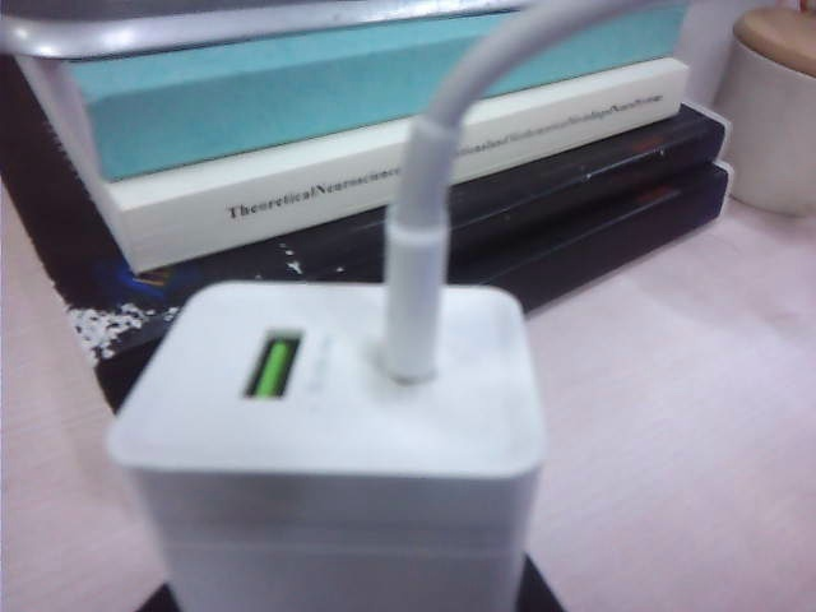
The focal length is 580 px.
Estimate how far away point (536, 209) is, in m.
0.230
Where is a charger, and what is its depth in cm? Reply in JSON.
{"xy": [337, 434], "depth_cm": 6.4}
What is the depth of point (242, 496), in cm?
6.3
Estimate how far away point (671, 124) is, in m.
0.284
